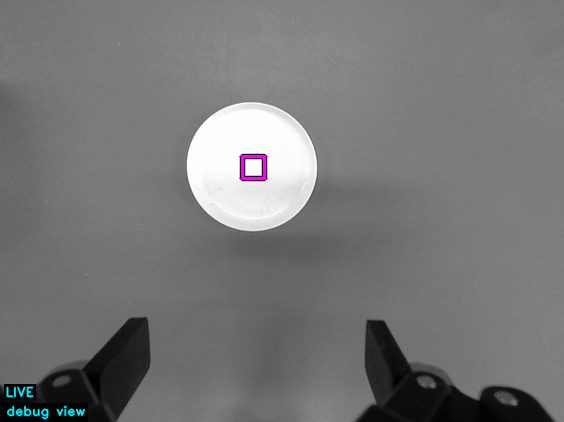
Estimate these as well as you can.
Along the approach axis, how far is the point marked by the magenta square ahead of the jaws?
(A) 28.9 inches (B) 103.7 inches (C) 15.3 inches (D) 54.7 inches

(C)

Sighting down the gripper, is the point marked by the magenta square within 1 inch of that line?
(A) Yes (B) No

(B)

